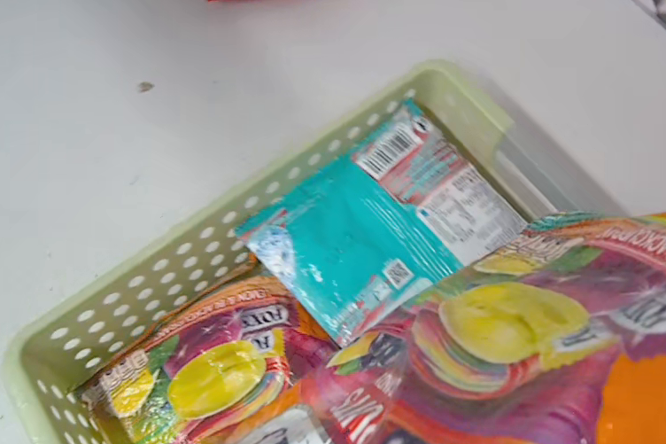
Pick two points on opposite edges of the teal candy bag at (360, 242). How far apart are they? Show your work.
Physical span: about 13.1 cm
Endpoints: (293, 293), (468, 162)
Apparent span = sqrt((468 - 293)^2 + (293 - 162)^2) = 219 px
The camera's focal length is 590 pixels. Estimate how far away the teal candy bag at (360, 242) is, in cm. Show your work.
Distance = focal length * physical span / apparent span = 590 * 13.1 / 219 = 35.3 cm
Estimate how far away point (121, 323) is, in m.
0.341
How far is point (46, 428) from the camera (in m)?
0.279
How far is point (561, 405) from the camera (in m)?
0.095
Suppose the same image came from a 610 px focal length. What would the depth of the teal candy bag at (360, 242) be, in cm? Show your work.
Distance = focal length * physical span / apparent span = 610 * 13.1 / 219 = 36.5 cm
